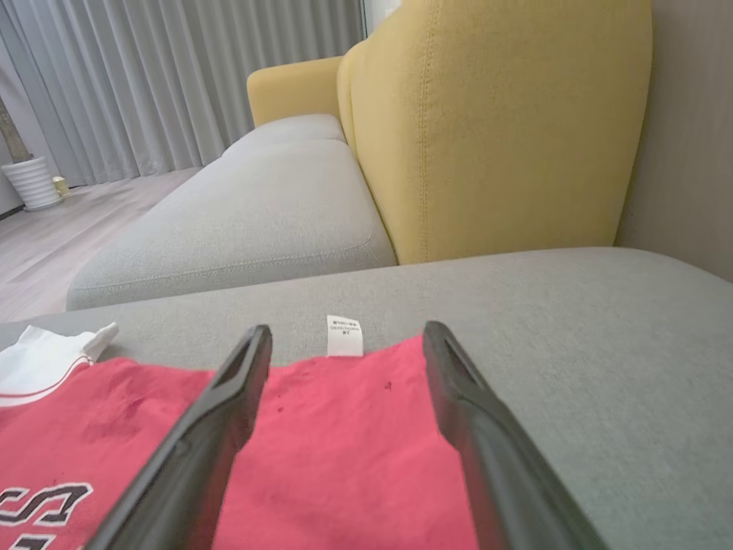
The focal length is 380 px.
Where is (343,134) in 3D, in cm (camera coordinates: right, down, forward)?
(-11.2, -67.3, 186.8)

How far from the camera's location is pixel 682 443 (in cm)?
19.7

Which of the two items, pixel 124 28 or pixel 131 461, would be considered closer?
pixel 131 461

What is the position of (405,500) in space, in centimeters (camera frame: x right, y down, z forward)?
(1.8, 10.2, 16.4)

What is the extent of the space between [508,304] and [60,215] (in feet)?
10.444

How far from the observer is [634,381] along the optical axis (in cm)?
23.8

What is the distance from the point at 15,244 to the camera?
202.7 cm

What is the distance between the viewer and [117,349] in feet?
1.040

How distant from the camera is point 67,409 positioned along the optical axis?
236mm

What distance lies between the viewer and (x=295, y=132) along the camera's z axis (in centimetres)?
181.7

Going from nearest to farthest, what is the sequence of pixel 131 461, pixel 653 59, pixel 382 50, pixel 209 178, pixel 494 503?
pixel 494 503 → pixel 131 461 → pixel 653 59 → pixel 382 50 → pixel 209 178

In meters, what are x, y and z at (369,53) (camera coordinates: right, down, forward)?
(0.006, -0.476, 0.848)

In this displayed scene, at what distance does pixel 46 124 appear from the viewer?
127.09 inches

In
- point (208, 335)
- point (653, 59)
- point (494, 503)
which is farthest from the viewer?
point (653, 59)

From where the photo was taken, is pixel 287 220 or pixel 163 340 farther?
pixel 287 220

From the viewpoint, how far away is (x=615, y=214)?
54.8cm

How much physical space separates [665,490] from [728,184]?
39.8 cm

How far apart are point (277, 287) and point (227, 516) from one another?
0.881 feet

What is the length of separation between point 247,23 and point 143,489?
386.1 cm

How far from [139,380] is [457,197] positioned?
0.421 meters

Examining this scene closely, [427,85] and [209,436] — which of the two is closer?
[209,436]

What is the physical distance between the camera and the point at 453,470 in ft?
0.581

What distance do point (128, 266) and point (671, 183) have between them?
0.777m
